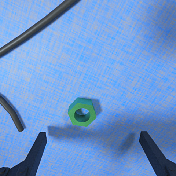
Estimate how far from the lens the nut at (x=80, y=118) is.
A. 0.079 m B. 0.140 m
B.
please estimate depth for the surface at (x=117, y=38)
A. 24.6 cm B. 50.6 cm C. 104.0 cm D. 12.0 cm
D.
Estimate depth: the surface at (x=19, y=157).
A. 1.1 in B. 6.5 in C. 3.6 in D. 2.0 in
B.
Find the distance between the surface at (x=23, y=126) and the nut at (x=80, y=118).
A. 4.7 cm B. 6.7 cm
B.
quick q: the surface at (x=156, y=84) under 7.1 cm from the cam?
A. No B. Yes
A.
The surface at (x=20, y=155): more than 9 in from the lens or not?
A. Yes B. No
B.
